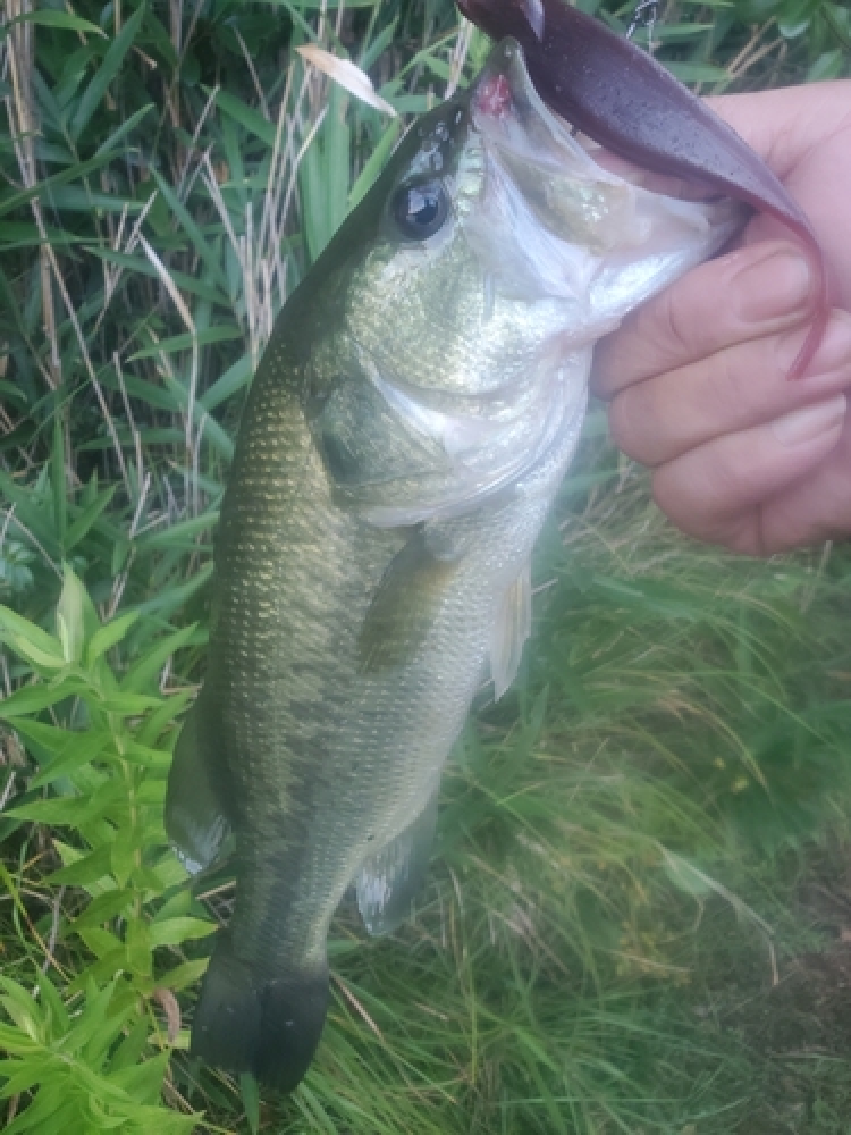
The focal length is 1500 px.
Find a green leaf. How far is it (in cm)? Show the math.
Location: (76, 616)
Endpoints: (66, 564), (76, 661)
Apparent size = √((76 - 66)² + (661 - 564)²) = 98 px
Real size ≈ 3.0 cm
Distance = focal length × real size / apparent size = 1500 × 3.0 / 98 = 45.9 cm
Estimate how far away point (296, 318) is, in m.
0.43
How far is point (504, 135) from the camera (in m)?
0.39
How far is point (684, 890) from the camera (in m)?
0.69
